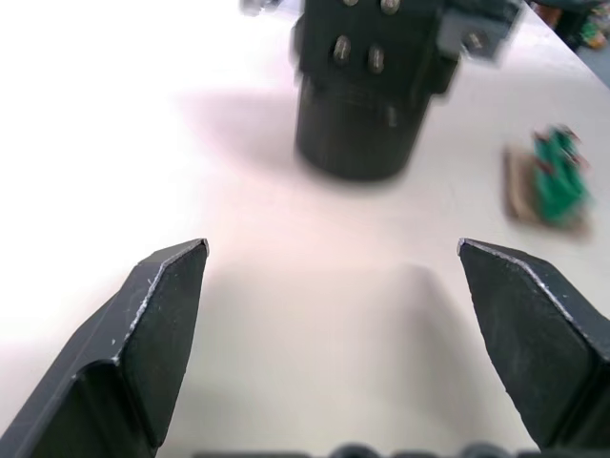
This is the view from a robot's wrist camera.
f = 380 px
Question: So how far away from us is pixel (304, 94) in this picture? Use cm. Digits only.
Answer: 12.7

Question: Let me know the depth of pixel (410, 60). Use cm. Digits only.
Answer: 9.8

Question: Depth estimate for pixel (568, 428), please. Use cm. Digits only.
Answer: 6.3

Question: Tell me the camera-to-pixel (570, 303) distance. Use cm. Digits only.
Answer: 6.4

